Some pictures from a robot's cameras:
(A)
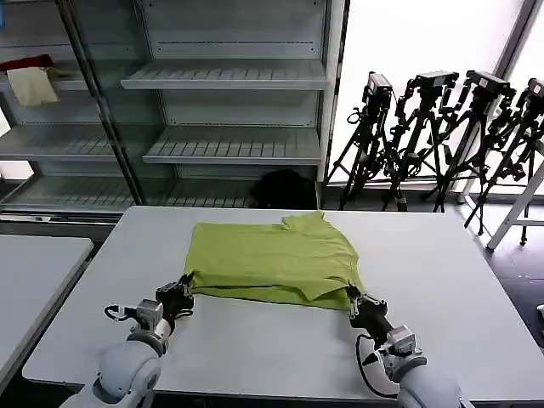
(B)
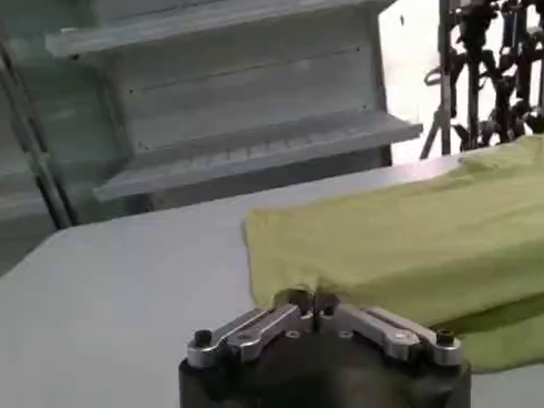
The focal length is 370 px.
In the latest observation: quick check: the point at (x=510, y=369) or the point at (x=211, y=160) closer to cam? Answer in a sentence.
Checking the point at (x=510, y=369) against the point at (x=211, y=160), the one with less depth is the point at (x=510, y=369).
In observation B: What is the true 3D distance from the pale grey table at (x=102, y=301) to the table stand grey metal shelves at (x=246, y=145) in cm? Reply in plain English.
Straight-line distance, the pale grey table at (x=102, y=301) to the table stand grey metal shelves at (x=246, y=145): 84.3 cm.
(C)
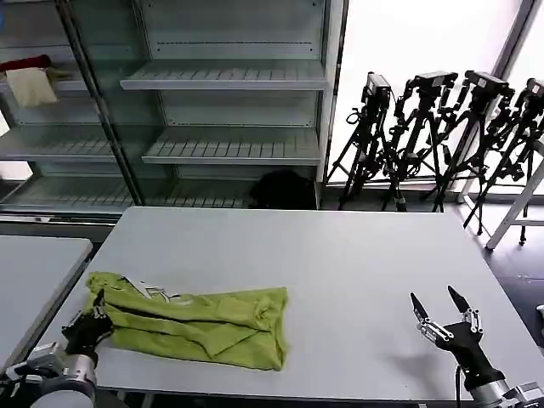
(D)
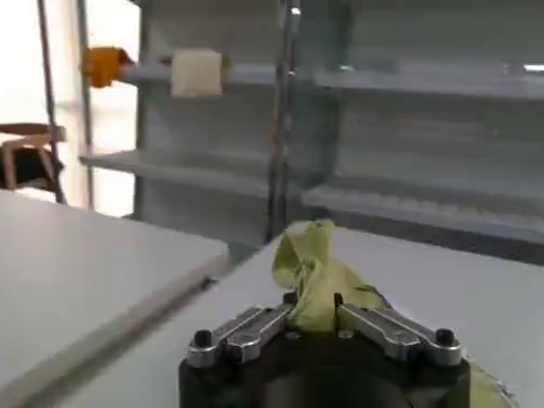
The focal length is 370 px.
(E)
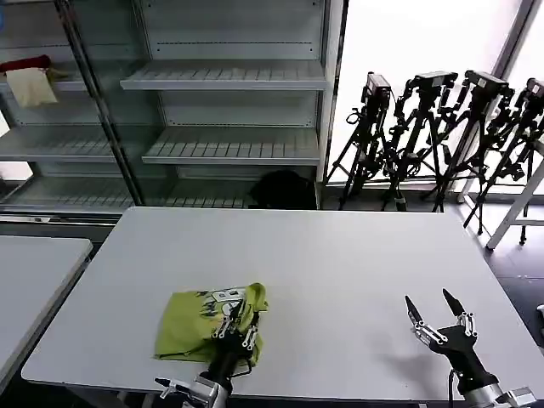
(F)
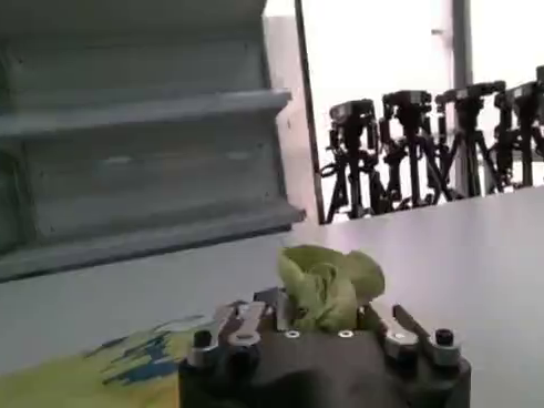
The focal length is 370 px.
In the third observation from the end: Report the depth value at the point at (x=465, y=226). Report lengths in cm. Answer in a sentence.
The point at (x=465, y=226) is at a depth of 97.5 cm.
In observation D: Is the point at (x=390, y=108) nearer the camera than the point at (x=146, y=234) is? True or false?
False
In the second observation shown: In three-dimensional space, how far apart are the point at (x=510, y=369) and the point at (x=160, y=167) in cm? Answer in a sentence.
The straight-line distance between the point at (x=510, y=369) and the point at (x=160, y=167) is 99.7 cm.
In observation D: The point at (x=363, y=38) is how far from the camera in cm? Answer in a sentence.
In camera coordinates, the point at (x=363, y=38) has a depth of 133.5 cm.
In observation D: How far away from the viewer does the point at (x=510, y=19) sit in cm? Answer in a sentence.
The point at (x=510, y=19) is at a depth of 114.9 cm.
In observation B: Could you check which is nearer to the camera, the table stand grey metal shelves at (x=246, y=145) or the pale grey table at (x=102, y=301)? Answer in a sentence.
The table stand grey metal shelves at (x=246, y=145) and the pale grey table at (x=102, y=301) differ in depth, and the closer of them is the pale grey table.
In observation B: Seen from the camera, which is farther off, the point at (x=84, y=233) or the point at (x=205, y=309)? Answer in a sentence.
Of the point at (x=84, y=233) and the point at (x=205, y=309), the more remote from the camera is the point at (x=84, y=233).
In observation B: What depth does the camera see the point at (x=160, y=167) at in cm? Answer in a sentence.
The range from the camera to the point at (x=160, y=167) is 105.9 cm.
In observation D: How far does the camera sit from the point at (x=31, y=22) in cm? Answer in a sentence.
The depth of the point at (x=31, y=22) is 220.1 cm.
